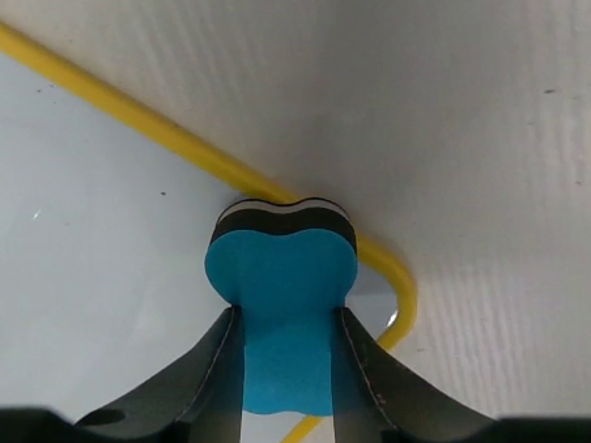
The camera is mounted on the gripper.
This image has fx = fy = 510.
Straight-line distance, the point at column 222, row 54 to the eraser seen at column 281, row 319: 2.8 inches.
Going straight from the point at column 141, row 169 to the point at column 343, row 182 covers 2.5 inches.
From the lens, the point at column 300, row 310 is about 5.5 inches away.
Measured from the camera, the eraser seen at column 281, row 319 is 5.5 inches away.
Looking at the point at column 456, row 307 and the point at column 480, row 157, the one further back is the point at column 456, row 307.
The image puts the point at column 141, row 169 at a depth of 6.2 inches.
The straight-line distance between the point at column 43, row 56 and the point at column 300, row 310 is 4.0 inches.
